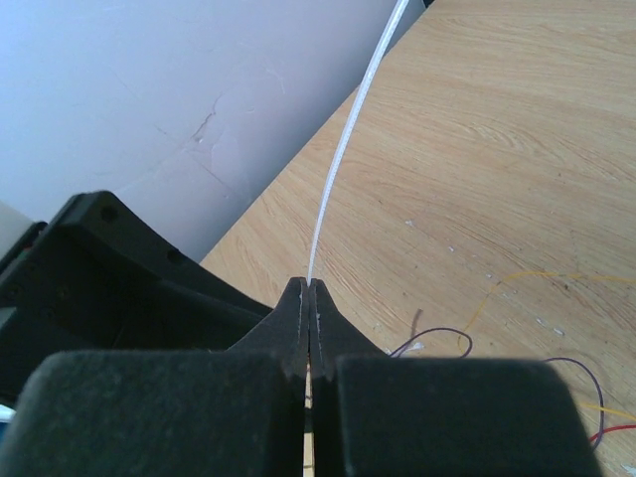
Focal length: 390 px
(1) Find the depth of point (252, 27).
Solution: 61.0cm.
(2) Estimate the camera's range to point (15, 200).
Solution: 54.4cm.
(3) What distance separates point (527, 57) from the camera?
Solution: 50.0cm.
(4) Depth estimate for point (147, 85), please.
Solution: 56.8cm.
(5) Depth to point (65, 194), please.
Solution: 57.4cm.
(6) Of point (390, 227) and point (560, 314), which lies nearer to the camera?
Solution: Point (560, 314).
